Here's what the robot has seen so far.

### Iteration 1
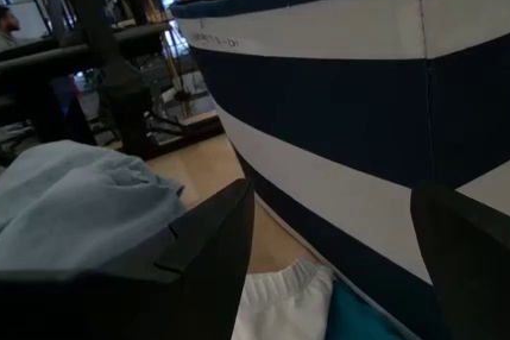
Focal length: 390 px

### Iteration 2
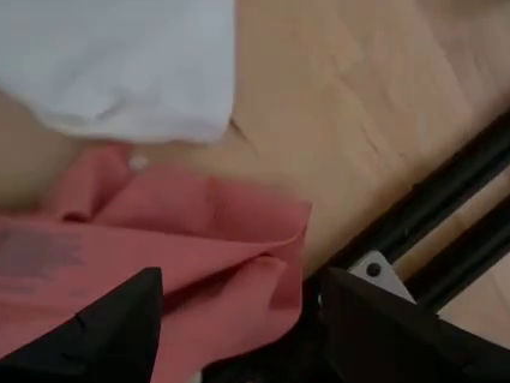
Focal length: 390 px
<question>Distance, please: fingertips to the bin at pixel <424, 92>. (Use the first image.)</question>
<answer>approx. 0.067 m</answer>

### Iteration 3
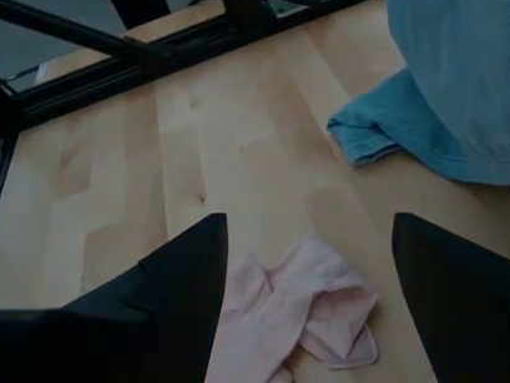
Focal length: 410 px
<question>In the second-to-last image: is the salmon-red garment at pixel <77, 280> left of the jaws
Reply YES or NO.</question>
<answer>YES</answer>

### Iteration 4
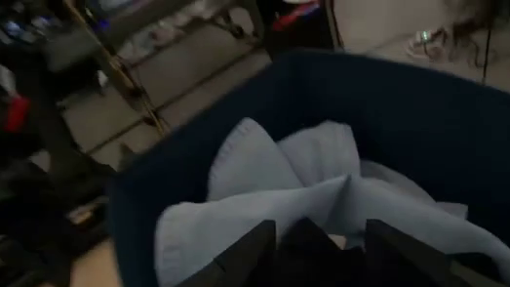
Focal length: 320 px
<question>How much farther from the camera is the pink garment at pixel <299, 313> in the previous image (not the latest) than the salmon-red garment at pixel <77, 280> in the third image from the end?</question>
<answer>0.092 m</answer>
